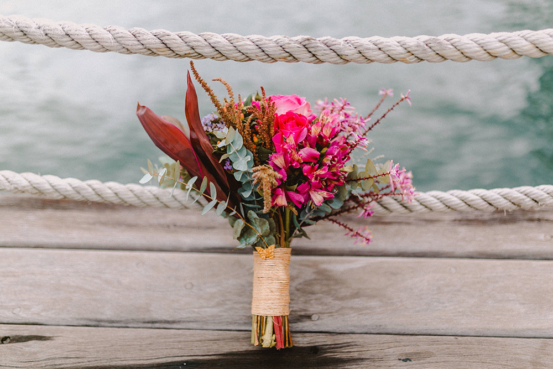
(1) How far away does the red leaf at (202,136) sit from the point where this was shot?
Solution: about 523 millimeters
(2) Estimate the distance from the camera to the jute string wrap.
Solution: about 559 millimeters
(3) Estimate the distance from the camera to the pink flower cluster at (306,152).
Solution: about 499 millimeters
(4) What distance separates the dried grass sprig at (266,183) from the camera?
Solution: about 474 millimeters
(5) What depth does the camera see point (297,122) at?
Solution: about 516 millimeters
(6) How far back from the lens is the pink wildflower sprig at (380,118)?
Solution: about 600 millimeters
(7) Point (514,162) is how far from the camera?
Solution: about 811 millimeters
